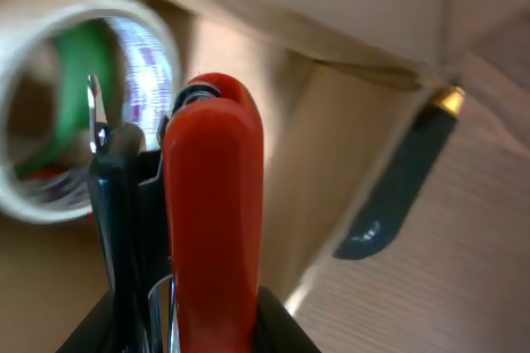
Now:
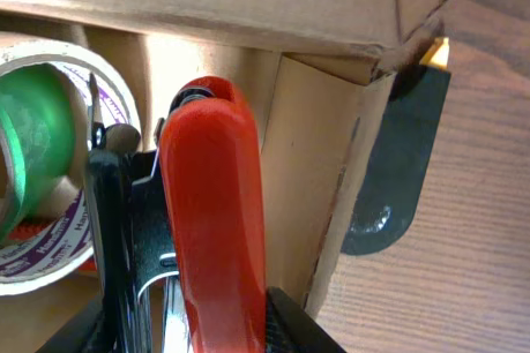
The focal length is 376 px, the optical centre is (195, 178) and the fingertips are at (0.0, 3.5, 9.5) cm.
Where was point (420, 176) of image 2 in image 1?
[409, 201]
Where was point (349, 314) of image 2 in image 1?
[317, 312]
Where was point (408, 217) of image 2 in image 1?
[390, 235]
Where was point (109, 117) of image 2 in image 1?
[153, 81]
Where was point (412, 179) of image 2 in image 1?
[402, 203]
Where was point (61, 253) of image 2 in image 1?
[82, 195]
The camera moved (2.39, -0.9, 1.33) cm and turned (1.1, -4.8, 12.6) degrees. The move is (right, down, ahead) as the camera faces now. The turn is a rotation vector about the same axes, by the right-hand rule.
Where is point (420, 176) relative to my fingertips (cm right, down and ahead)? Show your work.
Match in image 1: (409, 201)
Lens distortion: small
Without the rotation = (409, 201) rotated by (-1.1, 4.8, -12.6) degrees = (453, 156)
Shift in x = 453 - 420 = 33 px
Pixels from centre = 453 - 195 = 258 px
Depth = (focal length * move right - pixels from centre * move ahead) / shift = (376 * 2.39 - 258 * 1.33) / 33 = (898.64 - 343.14) / 33 = 555.5 / 33 = 16.8 cm
Right of the camera = (x - centre x) * depth / focal length = (420 - 195) * 16.8 / 376 = 10.1 cm
Down from the camera = (y - centre y) * depth / focal length = (176 - 178) * 16.8 / 376 = -0.1 cm
From the fingertips = (right, down, depth) - fingertips = (10.1, -0.1, 16.8) - (0.0, 3.5, 9.5) = (10.1, -3.6, 7.3) cm
Would closing now pinch that exact spot? no
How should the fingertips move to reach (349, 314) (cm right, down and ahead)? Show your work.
Match in image 1: (317, 312)
Lens distortion: small
Without the rotation = (317, 312) rotated by (-1.1, 4.8, -12.6) degrees = (382, 290)
Shift in x = 382 - 349 = 33 px
Pixels from centre = 382 - 195 = 187 px
Depth = (focal length * move right - pixels from centre * move ahead) / shift = (376 * 2.39 - 187 * 1.33) / 33 = (898.64 - 248.71) / 33 = 649.93 / 33 = 19.7 cm
Right of the camera = (x - centre x) * depth / focal length = (349 - 195) * 19.7 / 376 = 8.1 cm
Down from the camera = (y - centre y) * depth / focal length = (314 - 178) * 19.7 / 376 = 7.1 cm
From the fingertips = (right, down, depth) - fingertips = (8.1, 7.1, 19.7) - (0.0, 3.5, 9.5) = (8.1, 3.6, 10.2) cm
Would closing now pinch that exact spot? no
